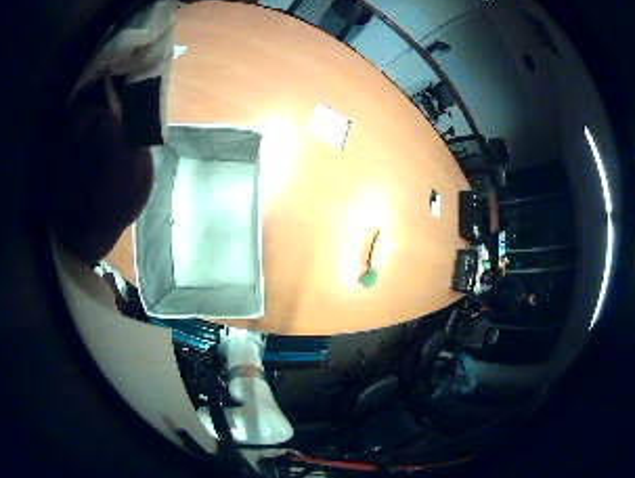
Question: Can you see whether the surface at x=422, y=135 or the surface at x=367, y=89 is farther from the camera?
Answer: The surface at x=422, y=135

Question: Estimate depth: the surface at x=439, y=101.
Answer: 136.2 cm

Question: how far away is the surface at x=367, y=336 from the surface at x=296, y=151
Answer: 193.2 cm

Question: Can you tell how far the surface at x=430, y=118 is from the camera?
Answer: 163.3 cm

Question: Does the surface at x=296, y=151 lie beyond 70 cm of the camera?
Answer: No

